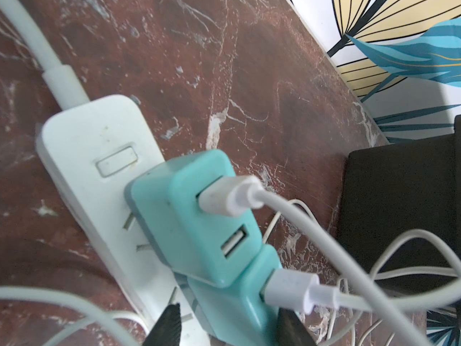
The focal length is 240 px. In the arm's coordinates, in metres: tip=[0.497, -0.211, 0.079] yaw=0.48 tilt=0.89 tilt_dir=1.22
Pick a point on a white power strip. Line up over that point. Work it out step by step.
White power strip: pixel (90, 149)
Going straight down, the gripper lands at: (225, 314)
Offset right in the picture ≈ -0.043 m
Offset up in the picture ≈ 0.061 m
Picture right, in the arm's axes = (cos(yaw), sin(yaw)) = (cos(0.48), sin(0.48)) = (0.887, 0.462)
Picture up, in the arm's axes = (-sin(yaw), cos(yaw)) = (-0.462, 0.887)
Move = offset right × picture right + offset up × picture up = -0.043 × (0.887, 0.462) + 0.061 × (-0.462, 0.887) = (-0.066, 0.034) m
New position = tip + move = (0.497, -0.211) + (-0.066, 0.034) = (0.431, -0.177) m
Length of the move = √((-0.066)² + 0.034²) = 0.074 m
Lined up before the move (within 0.02 m)? 0.074 ≥ 0.02, so no
